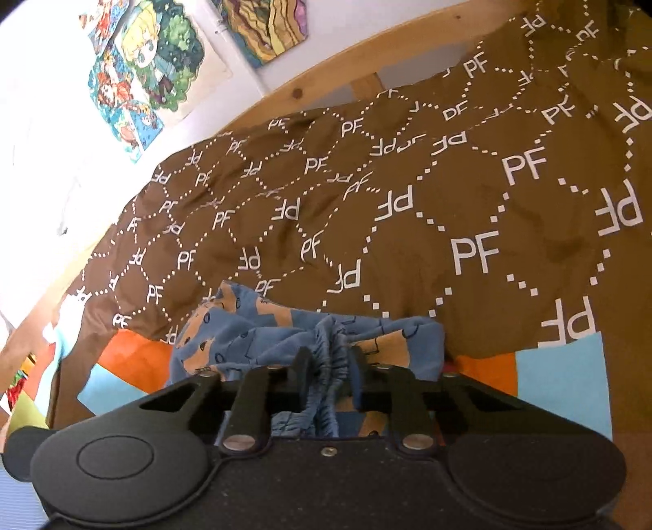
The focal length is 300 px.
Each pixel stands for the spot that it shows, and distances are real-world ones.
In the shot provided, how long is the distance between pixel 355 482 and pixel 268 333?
13.9cm

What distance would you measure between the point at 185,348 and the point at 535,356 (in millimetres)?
216

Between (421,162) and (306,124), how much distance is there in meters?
0.27

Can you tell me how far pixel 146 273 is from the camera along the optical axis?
37.9cm

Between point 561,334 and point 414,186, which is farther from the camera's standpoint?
point 414,186

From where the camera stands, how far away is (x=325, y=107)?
43.8 cm

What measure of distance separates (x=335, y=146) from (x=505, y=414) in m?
0.39

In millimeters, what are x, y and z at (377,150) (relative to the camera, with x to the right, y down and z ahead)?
(58, -159, 346)

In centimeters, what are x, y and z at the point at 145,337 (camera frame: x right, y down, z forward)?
(-24.6, 7.7, 34.8)

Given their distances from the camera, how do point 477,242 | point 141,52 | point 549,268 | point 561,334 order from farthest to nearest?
point 141,52 > point 477,242 > point 549,268 > point 561,334

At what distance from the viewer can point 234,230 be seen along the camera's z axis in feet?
1.16

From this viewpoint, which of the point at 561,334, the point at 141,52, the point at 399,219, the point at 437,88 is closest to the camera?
the point at 561,334

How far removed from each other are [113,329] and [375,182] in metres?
0.40

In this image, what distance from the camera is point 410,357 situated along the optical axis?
15.2cm

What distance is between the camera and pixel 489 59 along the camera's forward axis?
0.792ft

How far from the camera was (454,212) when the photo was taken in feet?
0.61

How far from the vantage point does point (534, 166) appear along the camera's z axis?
0.15 m

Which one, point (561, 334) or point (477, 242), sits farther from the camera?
point (477, 242)

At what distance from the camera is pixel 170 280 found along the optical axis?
1.210 ft

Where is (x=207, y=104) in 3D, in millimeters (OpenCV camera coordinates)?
(-273, -392, 557)

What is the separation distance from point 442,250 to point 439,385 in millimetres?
118

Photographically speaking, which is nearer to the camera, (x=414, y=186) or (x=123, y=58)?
(x=414, y=186)

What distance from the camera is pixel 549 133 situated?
0.15 m
